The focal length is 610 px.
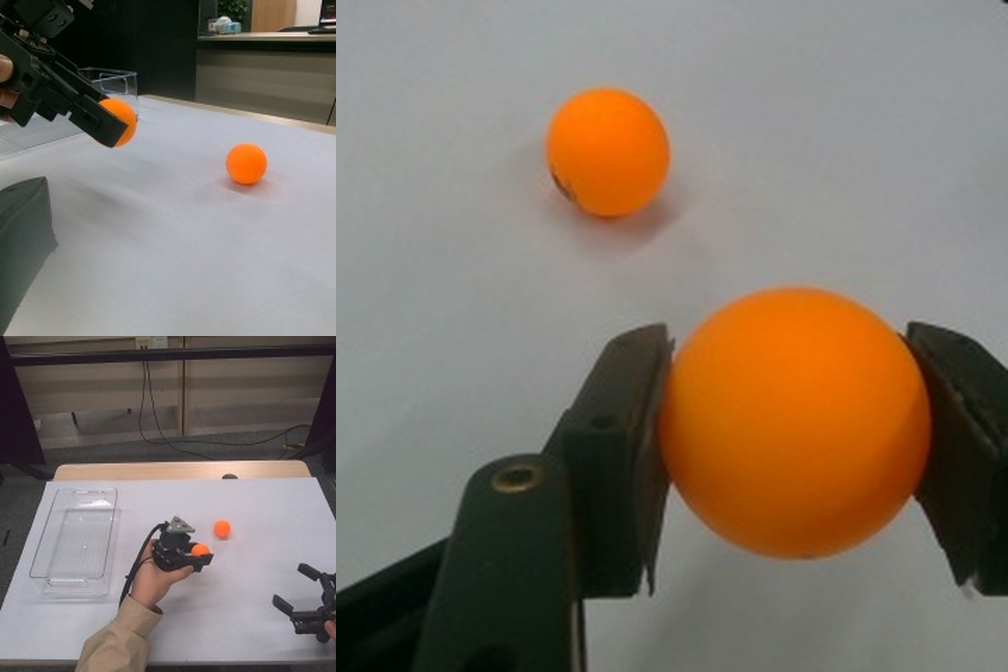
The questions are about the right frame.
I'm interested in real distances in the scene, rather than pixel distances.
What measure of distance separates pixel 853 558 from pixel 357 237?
0.175m

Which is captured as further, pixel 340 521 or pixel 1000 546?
pixel 340 521

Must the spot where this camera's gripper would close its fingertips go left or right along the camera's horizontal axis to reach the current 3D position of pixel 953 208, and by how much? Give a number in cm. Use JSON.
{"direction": "right", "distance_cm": 9.6}

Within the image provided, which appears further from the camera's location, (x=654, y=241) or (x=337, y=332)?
(x=654, y=241)

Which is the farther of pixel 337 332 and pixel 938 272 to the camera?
pixel 938 272

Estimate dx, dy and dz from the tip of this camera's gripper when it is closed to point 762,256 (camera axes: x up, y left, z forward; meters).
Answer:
(0.036, -0.012, 0.101)

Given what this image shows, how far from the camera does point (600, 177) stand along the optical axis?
0.189 m

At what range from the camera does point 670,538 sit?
156 millimetres

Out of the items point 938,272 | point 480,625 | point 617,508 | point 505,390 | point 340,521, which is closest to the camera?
point 480,625

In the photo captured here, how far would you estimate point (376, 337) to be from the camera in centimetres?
17.8

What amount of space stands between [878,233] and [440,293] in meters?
0.155

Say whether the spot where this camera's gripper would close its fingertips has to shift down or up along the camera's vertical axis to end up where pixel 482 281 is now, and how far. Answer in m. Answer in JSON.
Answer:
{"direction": "up", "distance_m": 0.024}

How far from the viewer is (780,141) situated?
0.249 metres

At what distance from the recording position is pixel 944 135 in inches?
10.51

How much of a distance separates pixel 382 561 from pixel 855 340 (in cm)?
12.7

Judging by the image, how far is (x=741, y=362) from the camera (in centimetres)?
6.9

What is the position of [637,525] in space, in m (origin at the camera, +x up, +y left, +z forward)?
(-0.022, 0.004, 0.073)

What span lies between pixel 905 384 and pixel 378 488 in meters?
0.134

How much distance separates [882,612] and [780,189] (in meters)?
0.153

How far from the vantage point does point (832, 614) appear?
0.149 m

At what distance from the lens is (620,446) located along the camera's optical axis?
67 millimetres

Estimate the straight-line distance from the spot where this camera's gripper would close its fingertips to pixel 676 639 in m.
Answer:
0.074

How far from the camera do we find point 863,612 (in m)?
0.151

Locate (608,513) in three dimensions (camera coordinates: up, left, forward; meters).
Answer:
(-0.021, 0.007, 0.073)

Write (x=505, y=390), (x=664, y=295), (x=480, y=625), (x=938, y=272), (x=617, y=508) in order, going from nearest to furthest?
(x=480, y=625) < (x=617, y=508) < (x=505, y=390) < (x=664, y=295) < (x=938, y=272)

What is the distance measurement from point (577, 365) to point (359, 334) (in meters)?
0.061

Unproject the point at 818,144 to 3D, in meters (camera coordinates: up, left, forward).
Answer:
(0.081, -0.062, 0.252)
